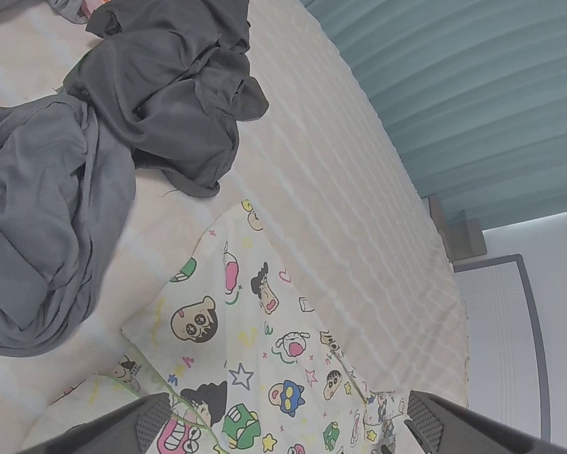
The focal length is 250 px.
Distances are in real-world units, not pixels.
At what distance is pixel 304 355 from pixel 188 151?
276mm

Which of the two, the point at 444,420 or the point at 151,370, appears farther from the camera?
the point at 151,370

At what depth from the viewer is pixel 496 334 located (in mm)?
932

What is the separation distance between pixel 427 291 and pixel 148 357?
2.952ft

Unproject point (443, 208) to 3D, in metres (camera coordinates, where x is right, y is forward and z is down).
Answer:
(1.085, 1.560, -0.155)

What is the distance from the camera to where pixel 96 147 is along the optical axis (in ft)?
0.529

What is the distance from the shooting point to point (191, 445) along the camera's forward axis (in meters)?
0.164

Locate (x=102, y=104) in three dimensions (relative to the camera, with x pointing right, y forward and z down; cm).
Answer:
(-13.4, 15.9, -9.7)

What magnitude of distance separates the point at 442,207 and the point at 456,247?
31.8cm

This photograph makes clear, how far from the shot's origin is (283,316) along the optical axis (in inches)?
11.90

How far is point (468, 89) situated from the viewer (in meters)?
1.048

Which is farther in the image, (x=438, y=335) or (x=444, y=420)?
(x=438, y=335)

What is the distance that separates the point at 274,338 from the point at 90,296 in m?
0.204

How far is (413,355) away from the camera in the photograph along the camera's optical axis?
1.913ft

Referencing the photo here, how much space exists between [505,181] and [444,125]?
0.536 metres

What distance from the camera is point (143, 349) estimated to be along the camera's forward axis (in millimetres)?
175

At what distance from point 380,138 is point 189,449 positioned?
1.046 metres

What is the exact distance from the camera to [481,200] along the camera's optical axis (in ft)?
4.558

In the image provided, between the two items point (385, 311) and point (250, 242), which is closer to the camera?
point (250, 242)

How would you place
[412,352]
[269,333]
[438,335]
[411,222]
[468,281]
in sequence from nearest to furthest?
[269,333], [412,352], [438,335], [411,222], [468,281]

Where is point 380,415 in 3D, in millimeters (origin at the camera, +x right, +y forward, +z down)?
(197, 394, 370)

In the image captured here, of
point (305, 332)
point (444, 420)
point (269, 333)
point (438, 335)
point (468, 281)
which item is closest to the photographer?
point (444, 420)

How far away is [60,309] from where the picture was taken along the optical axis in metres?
0.127
